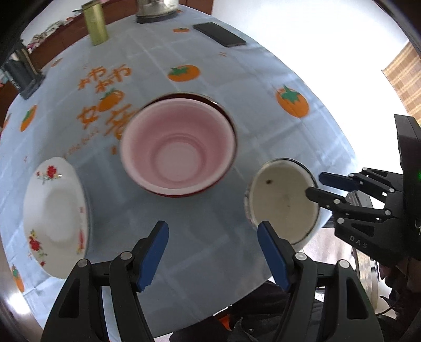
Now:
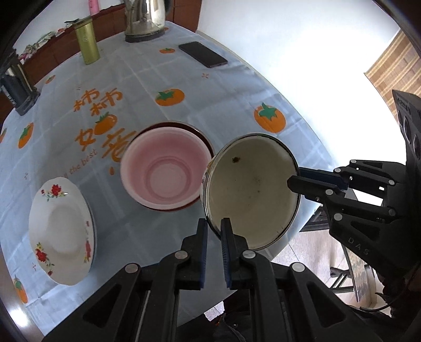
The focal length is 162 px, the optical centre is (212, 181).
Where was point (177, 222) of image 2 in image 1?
[187, 212]
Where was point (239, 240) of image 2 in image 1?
[285, 243]
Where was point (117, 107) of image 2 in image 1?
[124, 83]
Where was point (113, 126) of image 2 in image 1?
[118, 102]
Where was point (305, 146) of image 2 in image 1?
[329, 135]
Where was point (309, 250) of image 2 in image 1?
[317, 247]
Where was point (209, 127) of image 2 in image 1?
[228, 105]
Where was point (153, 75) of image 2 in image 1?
[166, 52]
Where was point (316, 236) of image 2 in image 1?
[326, 234]
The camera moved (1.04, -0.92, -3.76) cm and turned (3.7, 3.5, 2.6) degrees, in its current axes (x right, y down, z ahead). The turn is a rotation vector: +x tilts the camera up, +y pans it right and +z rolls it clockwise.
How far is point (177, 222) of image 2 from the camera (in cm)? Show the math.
In image 1: (187, 212)
Lens distortion: small
Corrected for the turn = (187, 212) rotated by (-3.7, -3.5, -2.6) degrees = (178, 225)
Disparity in y = 225 − 222 = 3 px, too small to triangulate
Depth by eye ≈ 23.6 cm
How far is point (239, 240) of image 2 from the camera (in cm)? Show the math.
In image 1: (285, 243)
Lens distortion: too large to triangulate
Depth by eye ≈ 9.7 cm
